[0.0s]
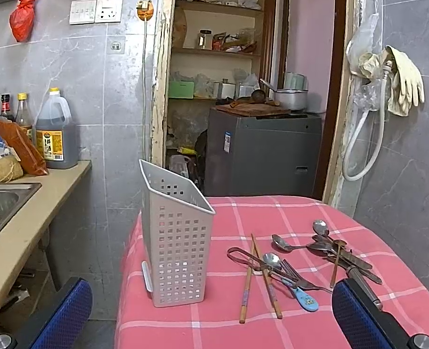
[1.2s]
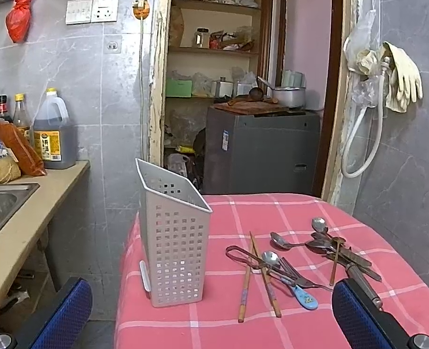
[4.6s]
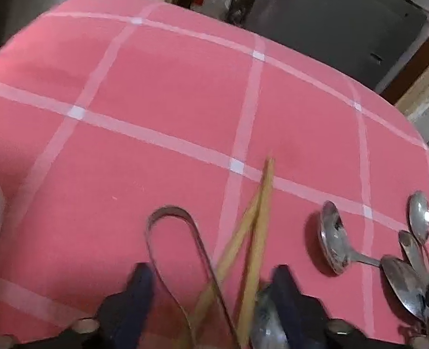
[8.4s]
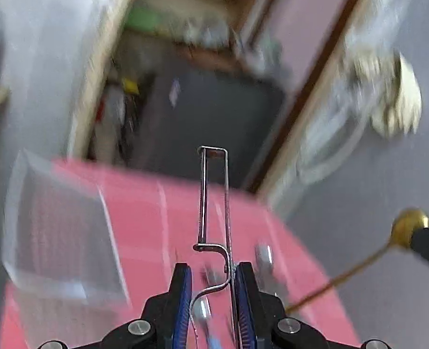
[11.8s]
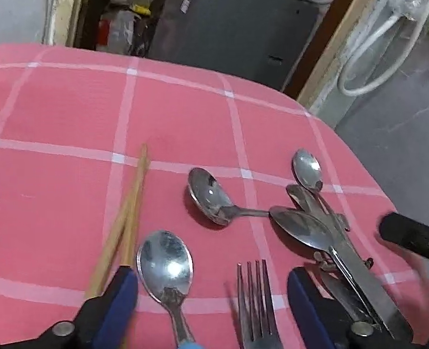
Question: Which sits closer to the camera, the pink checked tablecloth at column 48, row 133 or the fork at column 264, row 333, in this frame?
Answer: fork

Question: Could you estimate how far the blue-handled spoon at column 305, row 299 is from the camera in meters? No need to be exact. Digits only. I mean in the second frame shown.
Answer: 0.35

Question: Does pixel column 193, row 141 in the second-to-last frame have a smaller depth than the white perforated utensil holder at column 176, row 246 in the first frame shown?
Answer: nope

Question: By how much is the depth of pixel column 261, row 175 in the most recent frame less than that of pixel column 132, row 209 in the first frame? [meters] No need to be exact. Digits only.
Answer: 0.76

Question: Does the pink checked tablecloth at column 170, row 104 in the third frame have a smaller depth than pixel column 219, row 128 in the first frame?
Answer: yep

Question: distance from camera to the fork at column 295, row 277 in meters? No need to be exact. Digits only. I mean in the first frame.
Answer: 0.42

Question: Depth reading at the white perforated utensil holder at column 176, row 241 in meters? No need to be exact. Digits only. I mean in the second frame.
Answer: 0.32

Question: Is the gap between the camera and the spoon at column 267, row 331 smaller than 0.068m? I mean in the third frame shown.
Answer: nope

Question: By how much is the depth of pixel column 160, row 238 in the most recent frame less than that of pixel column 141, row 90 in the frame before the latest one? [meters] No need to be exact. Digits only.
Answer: 1.62

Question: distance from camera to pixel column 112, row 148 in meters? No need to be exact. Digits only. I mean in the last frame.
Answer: 0.21

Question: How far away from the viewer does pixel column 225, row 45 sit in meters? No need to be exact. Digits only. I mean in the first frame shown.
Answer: 2.12

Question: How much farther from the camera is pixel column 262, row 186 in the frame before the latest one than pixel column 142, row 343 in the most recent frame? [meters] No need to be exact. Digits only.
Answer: 1.01

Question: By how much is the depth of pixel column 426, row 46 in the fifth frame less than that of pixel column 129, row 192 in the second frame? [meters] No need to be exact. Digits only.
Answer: 0.42

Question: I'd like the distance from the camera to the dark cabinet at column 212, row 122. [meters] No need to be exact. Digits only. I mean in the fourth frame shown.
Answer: 1.27

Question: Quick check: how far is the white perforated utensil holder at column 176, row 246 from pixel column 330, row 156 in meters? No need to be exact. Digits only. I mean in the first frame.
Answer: 0.97

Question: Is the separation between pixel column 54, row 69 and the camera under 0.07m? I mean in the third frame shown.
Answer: nope

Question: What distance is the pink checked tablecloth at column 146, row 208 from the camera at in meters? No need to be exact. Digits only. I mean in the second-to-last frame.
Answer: 0.45

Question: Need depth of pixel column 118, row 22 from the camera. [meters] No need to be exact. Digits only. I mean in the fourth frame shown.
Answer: 0.63

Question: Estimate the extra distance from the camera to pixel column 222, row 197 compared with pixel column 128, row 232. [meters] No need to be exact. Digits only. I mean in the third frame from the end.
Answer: 0.03

